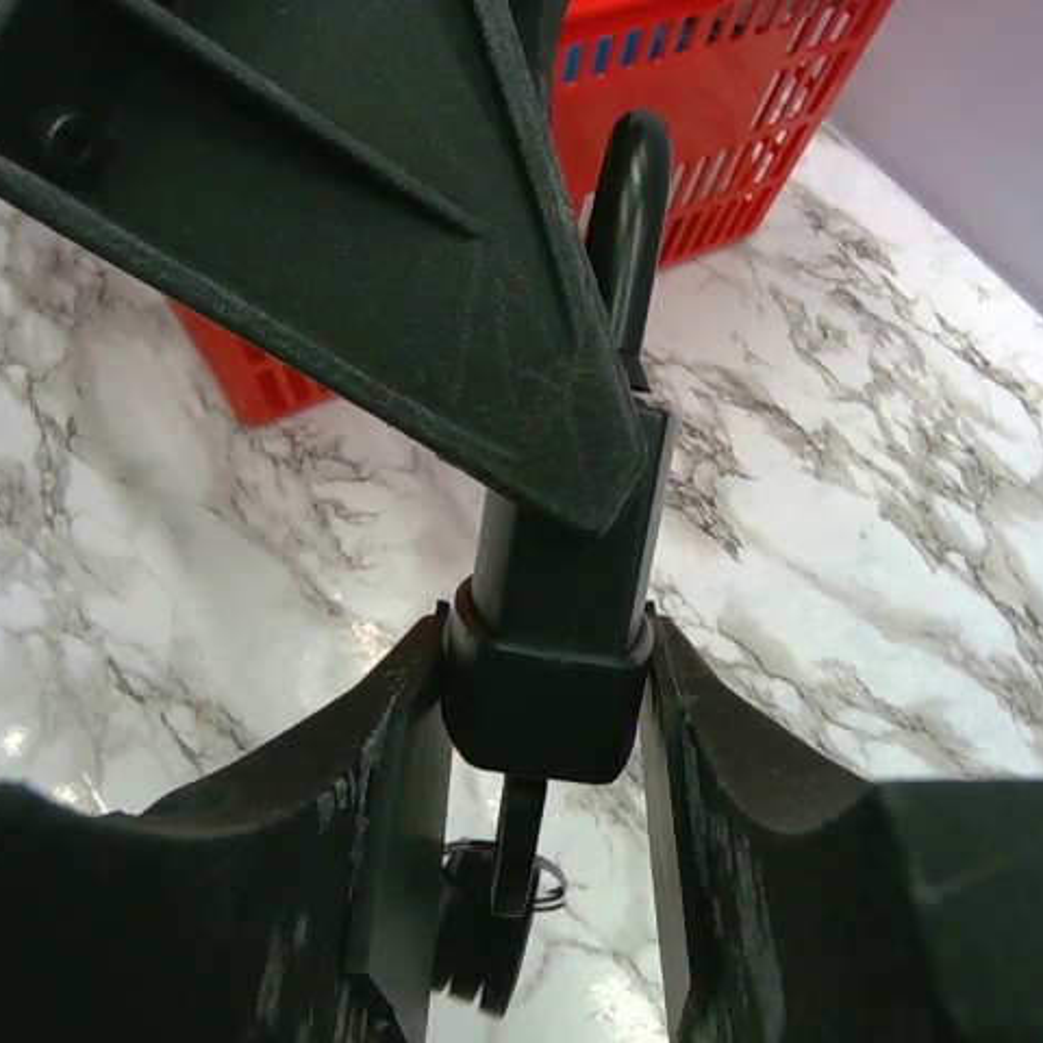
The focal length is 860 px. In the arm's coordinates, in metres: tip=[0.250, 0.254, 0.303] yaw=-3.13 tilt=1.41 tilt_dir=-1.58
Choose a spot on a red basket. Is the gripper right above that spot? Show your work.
Red basket: pixel (744, 77)
Where the gripper would land: (548, 638)
Error right in the image ~ 0.109 m
Error up in the image ~ 0.365 m
Image right, in the arm's axes = (cos(yaw), sin(yaw)) = (cos(-3.13), sin(-3.13)) = (-1.000, -0.012)
Image up, in the arm's axes = (-sin(yaw), cos(yaw)) = (0.012, -1.000)
Move = error right * image right + error up * image up = 0.109 * (-1.000, -0.012) + 0.365 * (0.012, -1.000) = (-0.105, -0.366) m
Target = tip + move = (0.250, 0.254) + (-0.105, -0.366) = (0.145, -0.112) m
Length of the move = sqrt((-0.105)**2 + (-0.366)**2) = 0.381 m
Lined up (within 0.02 m)? 0.381 >= 0.02, so no
